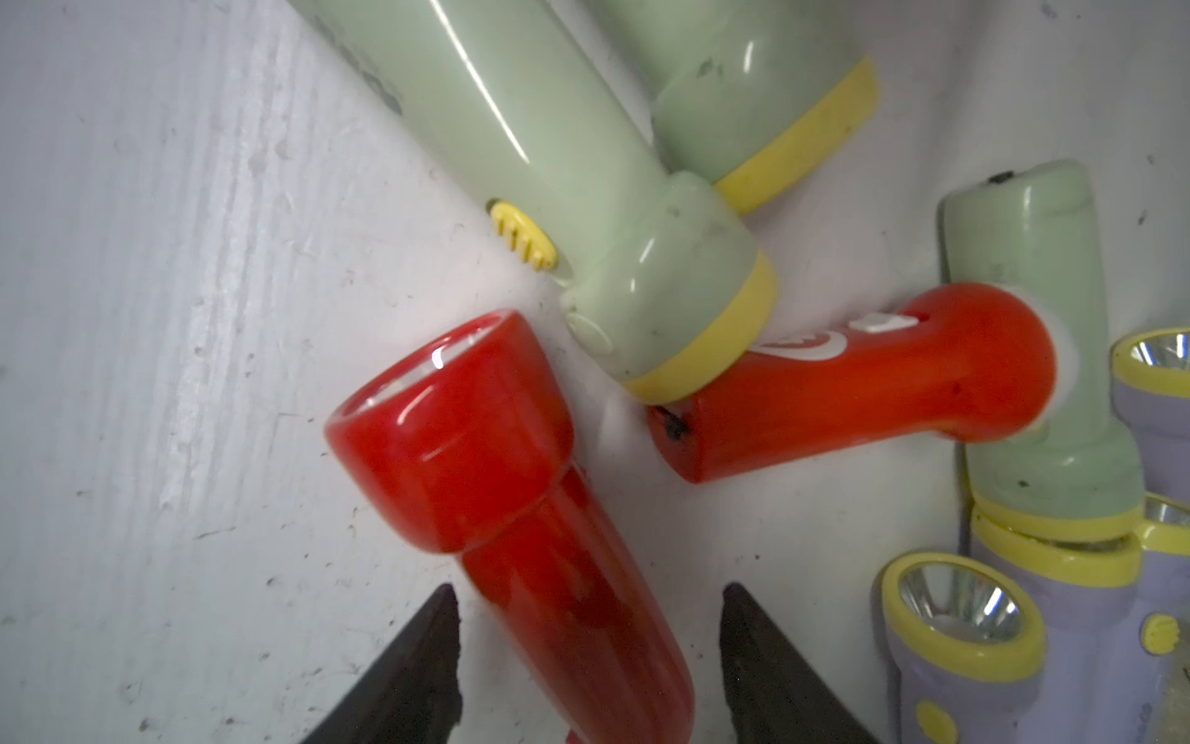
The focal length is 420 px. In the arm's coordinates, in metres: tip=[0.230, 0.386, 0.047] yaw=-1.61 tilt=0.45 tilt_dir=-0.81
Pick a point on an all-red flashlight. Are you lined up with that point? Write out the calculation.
All-red flashlight: at (452, 438)
Where the gripper would land: (594, 605)
Gap right in the image: about -0.029 m
Gap up in the image: about 0.042 m
Image right, in the arm's axes = (cos(yaw), sin(yaw)) = (cos(-1.61), sin(-1.61)) = (-0.039, -0.999)
Image up, in the arm's axes = (-sin(yaw), cos(yaw)) = (0.999, -0.039)
Move = gap right * image right + gap up * image up = -0.029 * (-0.039, -0.999) + 0.042 * (0.999, -0.039) = (0.043, 0.027) m
Goal = tip + move = (0.230, 0.386) + (0.043, 0.027) = (0.273, 0.413) m
Length of the move = sqrt(0.043^2 + 0.027^2) = 0.051 m
Lined up (within 0.02 m)? 0.051 >= 0.02, so no
